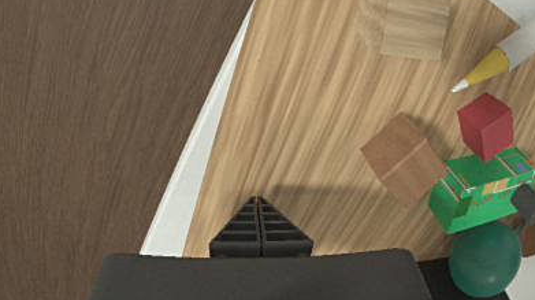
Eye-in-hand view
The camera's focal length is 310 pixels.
The up/down move of the end effector in its own frame that lines it up with the box at <480, 188> is 0.7 inches up.
Of the block at <404, 160> and the marker at <523, 43>, the one closer to the gripper's fingertips is the block.
Measured from the fingertips, the block at <486, 126> is 5.6 inches away.
Measured from the fingertips, the cube at <402, 18> is 4.8 inches away.
Relative to the gripper, the cap at <528, 203> is on the right.
